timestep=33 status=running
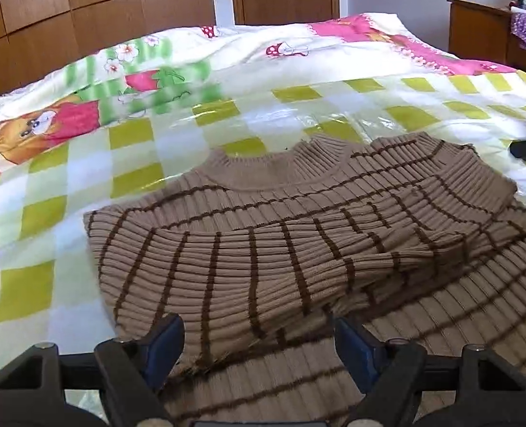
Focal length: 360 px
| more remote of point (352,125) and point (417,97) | Point (417,97) |
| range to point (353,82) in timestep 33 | 0.495 m |
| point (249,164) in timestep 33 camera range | 0.350 m |
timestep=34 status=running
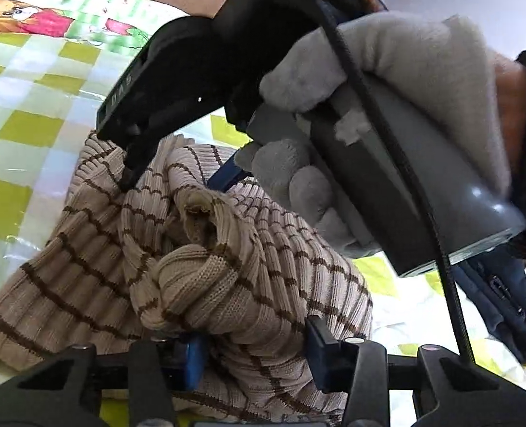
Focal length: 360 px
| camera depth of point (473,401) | 0.059 m |
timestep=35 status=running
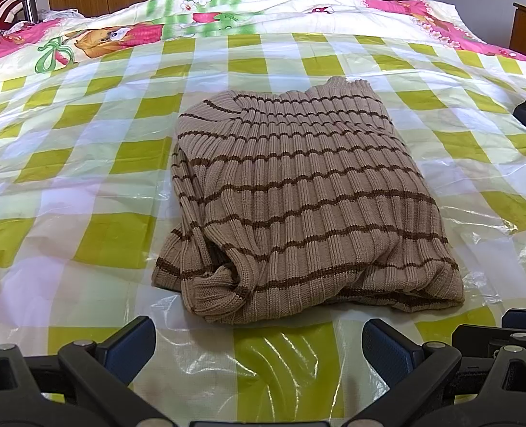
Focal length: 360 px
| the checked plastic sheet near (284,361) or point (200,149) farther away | Point (200,149) |
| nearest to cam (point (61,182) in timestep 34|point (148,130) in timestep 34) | Point (148,130) in timestep 34 |
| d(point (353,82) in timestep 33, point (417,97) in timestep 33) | 0.096 m |
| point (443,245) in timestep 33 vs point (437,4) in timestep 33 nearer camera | Point (443,245) in timestep 33 |
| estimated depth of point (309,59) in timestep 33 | 0.527 m |
